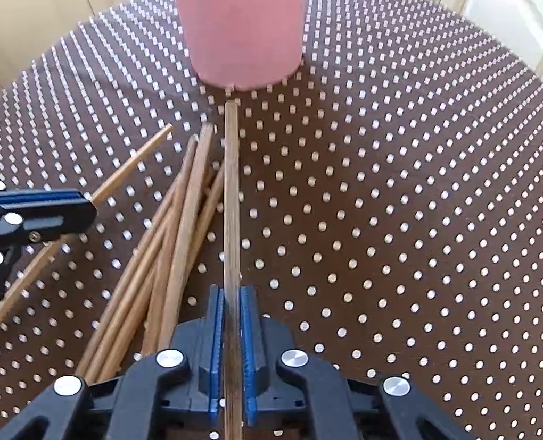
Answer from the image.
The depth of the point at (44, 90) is 0.202 metres.
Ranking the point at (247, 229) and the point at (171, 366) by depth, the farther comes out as the point at (247, 229).
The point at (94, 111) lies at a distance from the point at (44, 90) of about 0.069 metres.
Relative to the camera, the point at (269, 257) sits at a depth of 0.151 metres.
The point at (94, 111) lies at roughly 0.189 metres from the camera.
